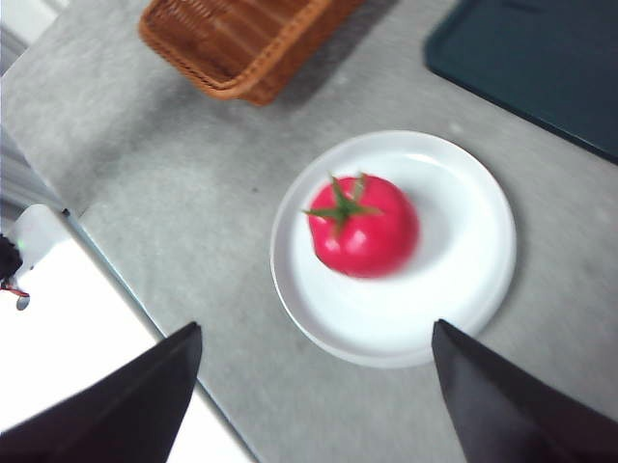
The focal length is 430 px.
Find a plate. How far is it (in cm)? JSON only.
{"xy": [463, 280], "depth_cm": 31.6}
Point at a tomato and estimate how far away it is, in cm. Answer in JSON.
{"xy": [364, 227], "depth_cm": 29.2}
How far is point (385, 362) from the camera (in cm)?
31.3
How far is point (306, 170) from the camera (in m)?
0.378
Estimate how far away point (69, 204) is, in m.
0.499
